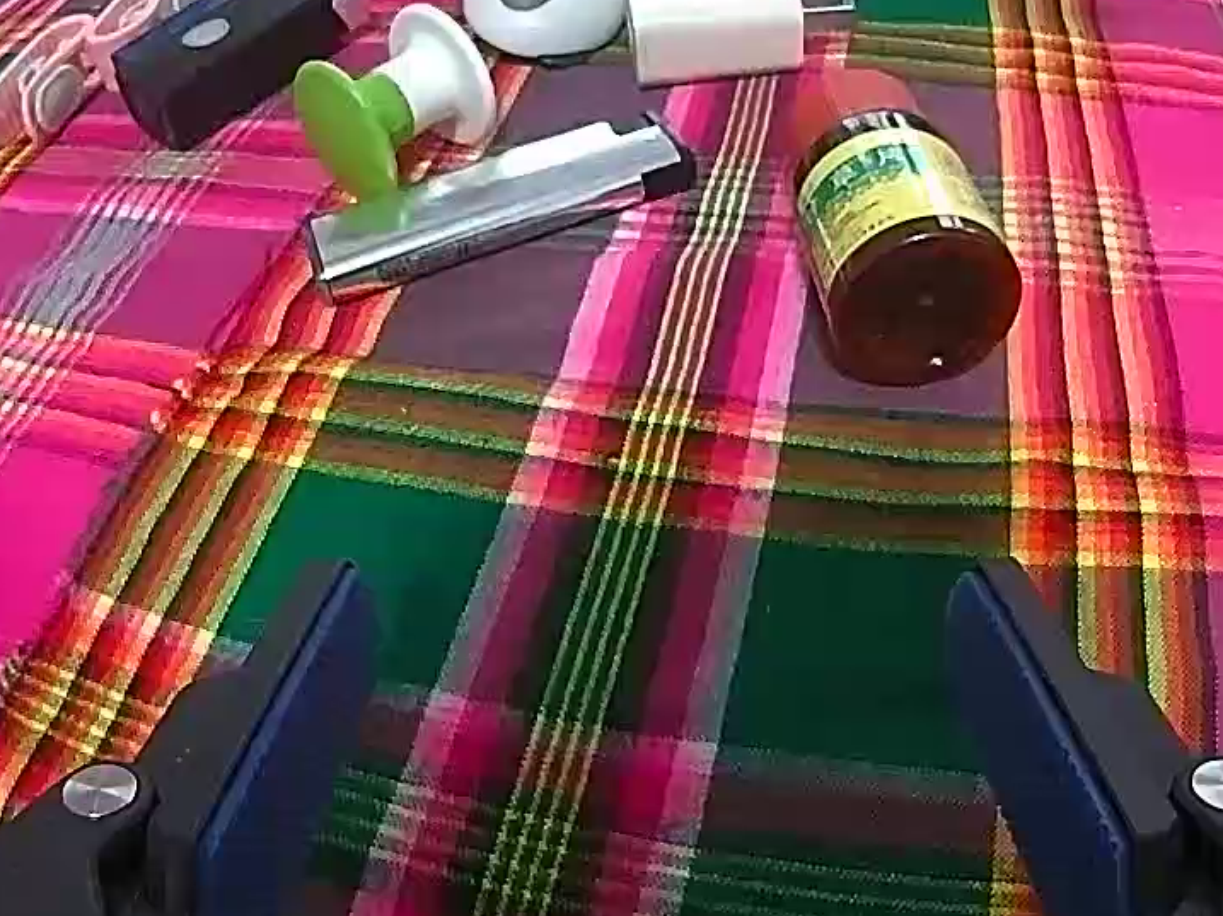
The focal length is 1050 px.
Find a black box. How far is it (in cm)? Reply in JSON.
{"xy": [226, 50], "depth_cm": 23.4}
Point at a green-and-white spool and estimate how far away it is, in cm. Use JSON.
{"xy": [396, 101], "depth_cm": 20.4}
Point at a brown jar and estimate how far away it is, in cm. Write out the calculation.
Position in the image: (904, 234)
Endpoints: (802, 246), (980, 197)
Apparent span = √((980 − 802)² + (246 − 197)²) = 185 px
True span ≈ 2.9 cm
Distance from the camera = focal length × true span / apparent span = 1050 × 2.9 / 185 = 16.5 cm
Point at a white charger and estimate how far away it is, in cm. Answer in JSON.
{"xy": [712, 16], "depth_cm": 22.9}
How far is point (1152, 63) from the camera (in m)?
0.238
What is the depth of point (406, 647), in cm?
14.0
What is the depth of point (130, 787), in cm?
7.0
